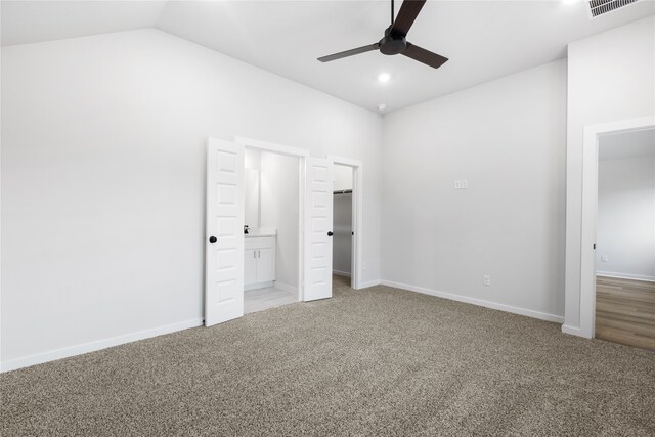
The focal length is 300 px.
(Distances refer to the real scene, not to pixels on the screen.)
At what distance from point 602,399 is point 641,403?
22cm

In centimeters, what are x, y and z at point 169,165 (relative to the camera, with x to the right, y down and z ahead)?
(-159, -53, 299)

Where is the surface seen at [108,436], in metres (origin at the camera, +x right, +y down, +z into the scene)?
(-1.15, 1.15, 1.57)

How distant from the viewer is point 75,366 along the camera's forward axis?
229 cm

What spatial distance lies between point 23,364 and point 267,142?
299 cm

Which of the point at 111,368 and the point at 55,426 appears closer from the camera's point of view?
the point at 55,426

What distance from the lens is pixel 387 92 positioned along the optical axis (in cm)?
429

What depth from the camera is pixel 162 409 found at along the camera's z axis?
1780 mm

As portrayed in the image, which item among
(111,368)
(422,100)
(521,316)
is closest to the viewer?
(111,368)

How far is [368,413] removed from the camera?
1.76 metres

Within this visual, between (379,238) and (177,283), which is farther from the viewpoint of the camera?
(379,238)

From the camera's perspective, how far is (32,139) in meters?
2.32

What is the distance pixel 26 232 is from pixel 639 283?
8835 mm

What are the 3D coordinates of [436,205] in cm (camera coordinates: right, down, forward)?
(164, -20, 449)

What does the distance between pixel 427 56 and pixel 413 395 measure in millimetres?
2691

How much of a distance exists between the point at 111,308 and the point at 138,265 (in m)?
0.42

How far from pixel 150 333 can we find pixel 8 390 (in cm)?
98

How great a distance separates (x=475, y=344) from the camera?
108 inches

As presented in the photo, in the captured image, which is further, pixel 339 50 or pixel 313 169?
pixel 313 169

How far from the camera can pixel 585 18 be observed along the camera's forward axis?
2.70 metres

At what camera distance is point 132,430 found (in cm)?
161

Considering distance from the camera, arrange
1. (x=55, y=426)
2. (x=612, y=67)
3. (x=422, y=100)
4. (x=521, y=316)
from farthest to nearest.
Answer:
(x=422, y=100), (x=521, y=316), (x=612, y=67), (x=55, y=426)

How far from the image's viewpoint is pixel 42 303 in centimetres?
236
